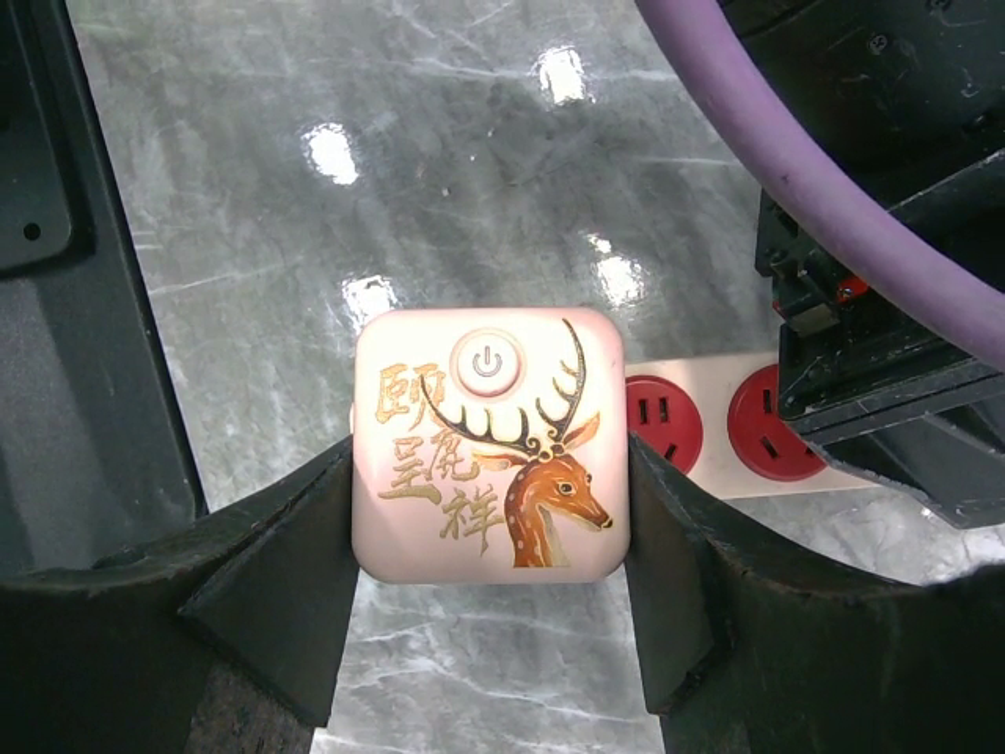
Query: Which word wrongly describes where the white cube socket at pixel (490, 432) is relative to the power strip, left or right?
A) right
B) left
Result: A)
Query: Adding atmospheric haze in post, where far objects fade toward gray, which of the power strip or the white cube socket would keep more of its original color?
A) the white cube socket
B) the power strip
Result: A)
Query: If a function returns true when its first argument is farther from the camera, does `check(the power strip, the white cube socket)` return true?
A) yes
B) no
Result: A)
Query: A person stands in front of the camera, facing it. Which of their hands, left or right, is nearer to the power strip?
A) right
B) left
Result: B)
